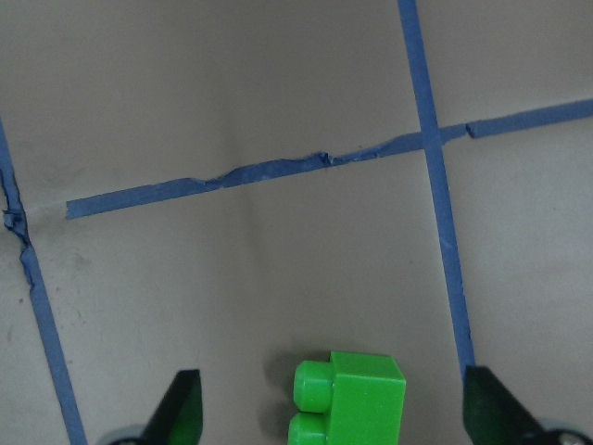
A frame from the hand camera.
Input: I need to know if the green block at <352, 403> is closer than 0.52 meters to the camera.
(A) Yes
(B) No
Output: A
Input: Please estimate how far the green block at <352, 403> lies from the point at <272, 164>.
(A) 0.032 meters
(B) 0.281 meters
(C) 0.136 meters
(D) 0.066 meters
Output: C
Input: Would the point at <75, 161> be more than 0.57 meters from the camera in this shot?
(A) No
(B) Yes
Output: A
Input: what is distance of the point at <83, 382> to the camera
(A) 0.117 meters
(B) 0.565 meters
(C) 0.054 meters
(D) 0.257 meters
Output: D
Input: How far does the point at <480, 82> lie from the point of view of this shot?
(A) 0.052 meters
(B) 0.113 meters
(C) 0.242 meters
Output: C
